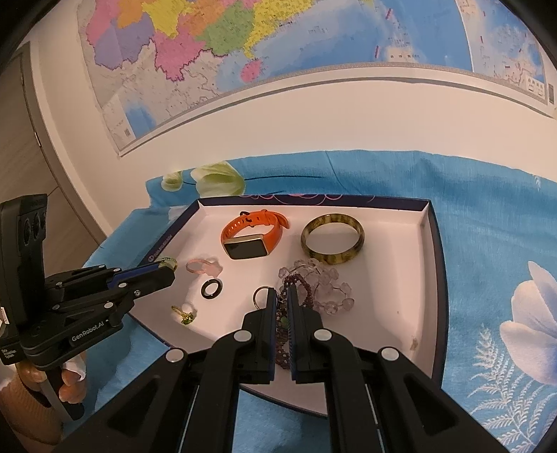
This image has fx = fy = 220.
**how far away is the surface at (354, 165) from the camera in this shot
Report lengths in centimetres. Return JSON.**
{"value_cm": 25.0}

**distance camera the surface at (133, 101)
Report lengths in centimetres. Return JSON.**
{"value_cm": 34.1}

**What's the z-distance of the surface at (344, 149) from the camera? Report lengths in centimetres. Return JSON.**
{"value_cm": 26.5}

